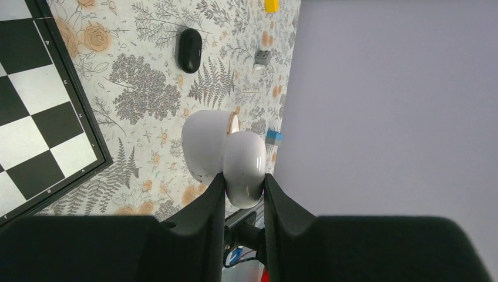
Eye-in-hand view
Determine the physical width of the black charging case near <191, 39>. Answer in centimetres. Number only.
3.4

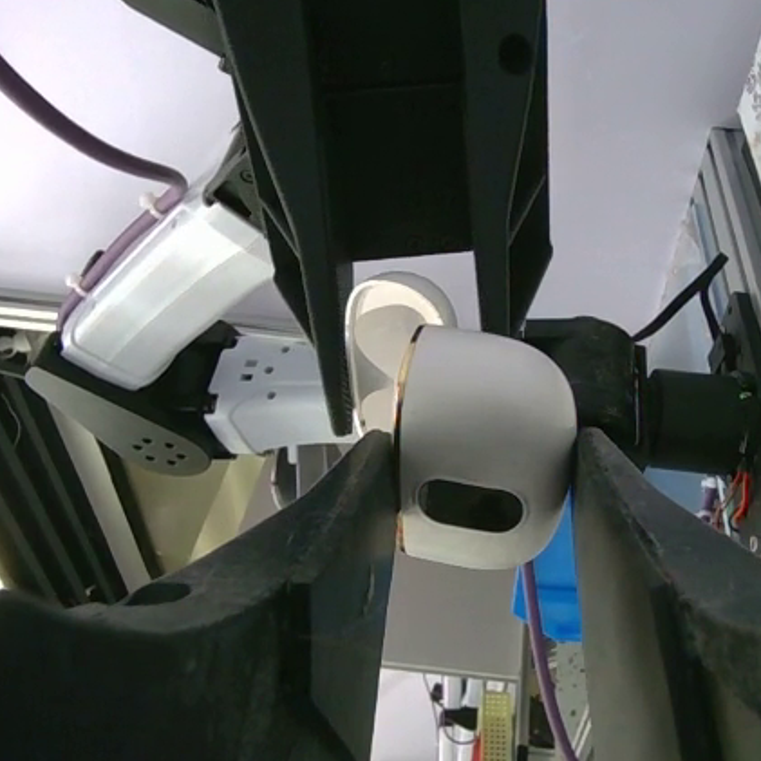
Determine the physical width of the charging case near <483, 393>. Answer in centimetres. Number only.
3.0

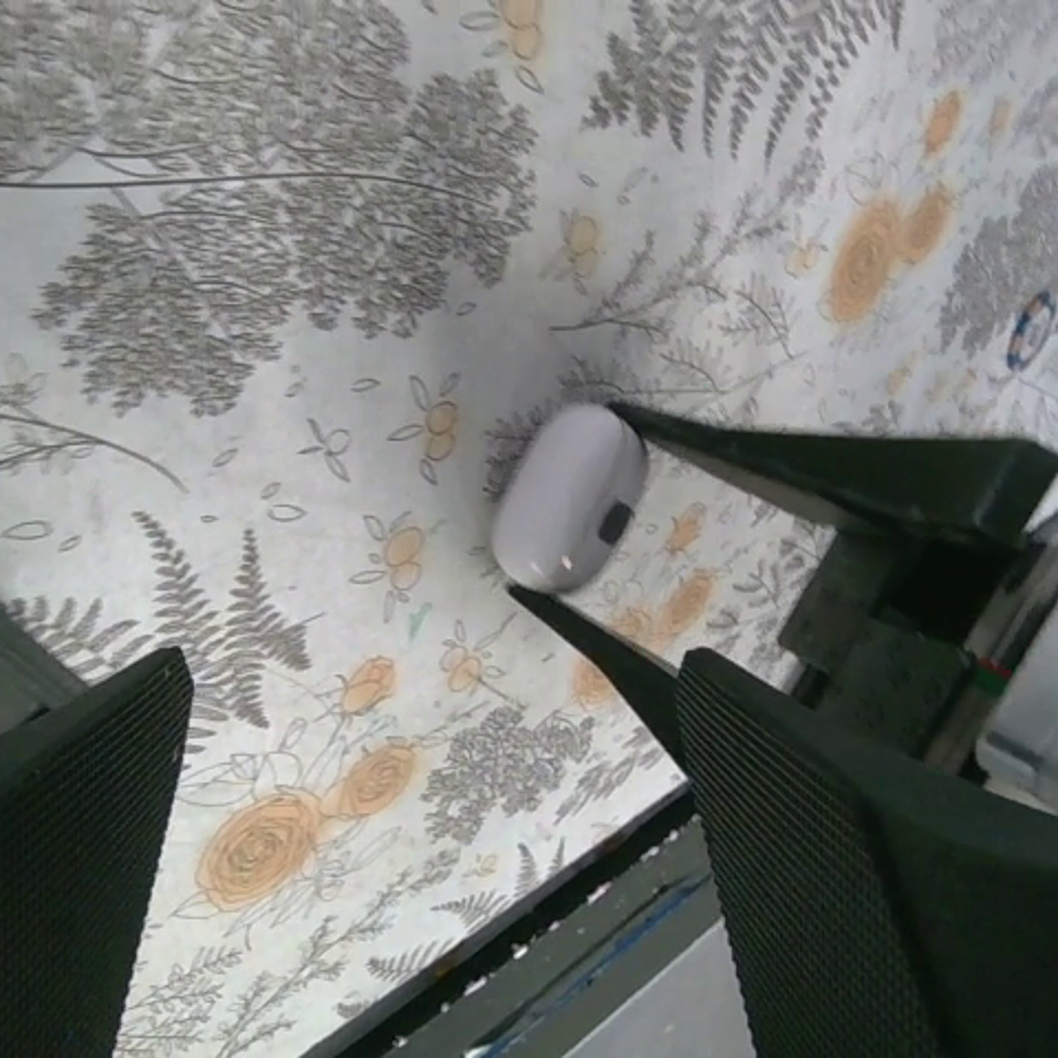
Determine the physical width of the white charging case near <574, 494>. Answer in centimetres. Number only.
3.7

